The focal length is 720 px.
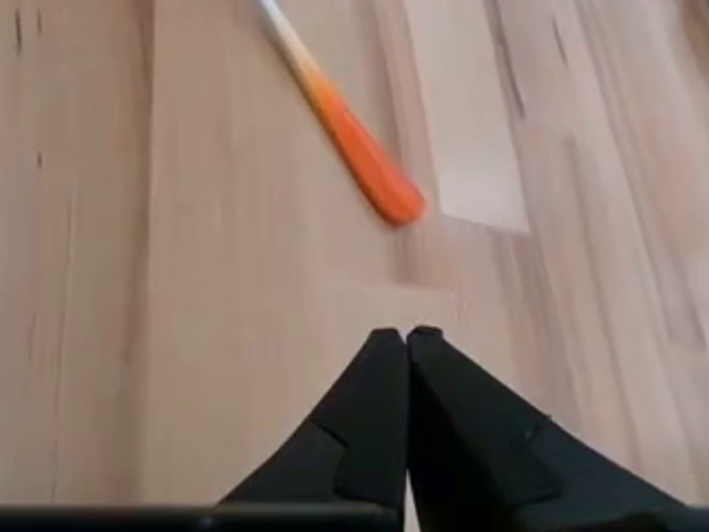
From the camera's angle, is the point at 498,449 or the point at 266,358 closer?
the point at 498,449

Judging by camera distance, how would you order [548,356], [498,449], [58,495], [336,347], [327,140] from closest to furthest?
[498,449] < [58,495] < [336,347] < [327,140] < [548,356]

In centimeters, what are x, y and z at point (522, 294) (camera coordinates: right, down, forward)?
(5.3, 0.9, 23.0)

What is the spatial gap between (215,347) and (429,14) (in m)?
0.160

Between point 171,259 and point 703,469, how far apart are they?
202mm

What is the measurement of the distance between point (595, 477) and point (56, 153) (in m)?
0.129

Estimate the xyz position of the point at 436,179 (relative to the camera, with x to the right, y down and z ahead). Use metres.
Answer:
(0.026, -0.027, 0.225)

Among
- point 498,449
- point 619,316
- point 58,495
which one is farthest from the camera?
point 619,316

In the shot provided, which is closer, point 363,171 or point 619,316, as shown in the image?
point 363,171

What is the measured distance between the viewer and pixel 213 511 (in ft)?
0.119

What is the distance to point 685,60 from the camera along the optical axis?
1.291 feet

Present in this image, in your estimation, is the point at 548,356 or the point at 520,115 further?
the point at 520,115

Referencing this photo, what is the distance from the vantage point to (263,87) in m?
0.195

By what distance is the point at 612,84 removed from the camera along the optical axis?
0.327m

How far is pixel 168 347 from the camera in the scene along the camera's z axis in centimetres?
15.2

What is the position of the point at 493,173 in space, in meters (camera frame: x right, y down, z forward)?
(0.048, -0.032, 0.245)

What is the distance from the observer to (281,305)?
173 mm

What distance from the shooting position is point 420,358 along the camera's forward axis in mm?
94

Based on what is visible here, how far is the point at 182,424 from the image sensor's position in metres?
0.147

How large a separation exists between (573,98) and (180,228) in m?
0.199

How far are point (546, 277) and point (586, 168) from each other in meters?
0.065

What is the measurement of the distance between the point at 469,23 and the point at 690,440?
0.172 meters

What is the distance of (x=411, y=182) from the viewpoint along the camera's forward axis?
8.56 inches
